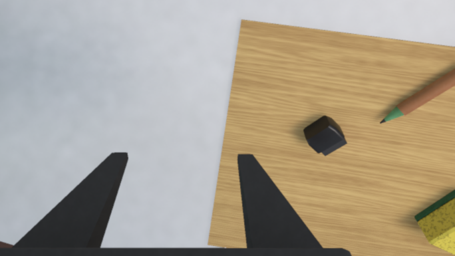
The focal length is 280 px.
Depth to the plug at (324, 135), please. 23.7 centimetres
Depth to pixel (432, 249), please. 32.8 centimetres
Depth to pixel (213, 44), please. 22.7 centimetres
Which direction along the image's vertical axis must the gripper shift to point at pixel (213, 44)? up
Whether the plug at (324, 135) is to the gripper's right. yes
